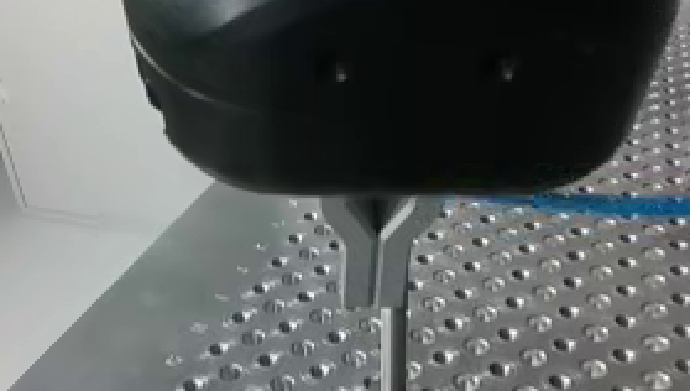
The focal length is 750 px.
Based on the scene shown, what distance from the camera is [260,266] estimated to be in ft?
1.062

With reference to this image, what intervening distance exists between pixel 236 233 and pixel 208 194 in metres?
0.043

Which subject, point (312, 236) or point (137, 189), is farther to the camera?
point (137, 189)

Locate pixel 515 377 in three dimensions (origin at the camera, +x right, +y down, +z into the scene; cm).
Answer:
(5.9, 6.3, 26.0)

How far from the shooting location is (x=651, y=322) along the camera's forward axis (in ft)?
0.933

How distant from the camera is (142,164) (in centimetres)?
156.5

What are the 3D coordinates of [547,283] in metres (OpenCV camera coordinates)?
(0.082, 0.036, 0.308)

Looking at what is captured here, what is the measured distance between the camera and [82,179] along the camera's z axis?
1.629 meters

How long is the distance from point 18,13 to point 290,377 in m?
1.406

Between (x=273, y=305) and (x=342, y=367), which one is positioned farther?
(x=273, y=305)

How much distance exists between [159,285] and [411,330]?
10.9 cm

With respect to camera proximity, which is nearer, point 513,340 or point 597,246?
point 513,340

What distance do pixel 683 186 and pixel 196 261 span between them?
23.7 centimetres

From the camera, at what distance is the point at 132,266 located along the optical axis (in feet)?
1.070

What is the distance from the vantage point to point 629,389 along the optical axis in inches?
10.02

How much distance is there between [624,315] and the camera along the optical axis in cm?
28.9

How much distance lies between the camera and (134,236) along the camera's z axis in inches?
65.45

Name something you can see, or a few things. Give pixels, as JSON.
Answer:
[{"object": "blue cable", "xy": [646, 209]}]
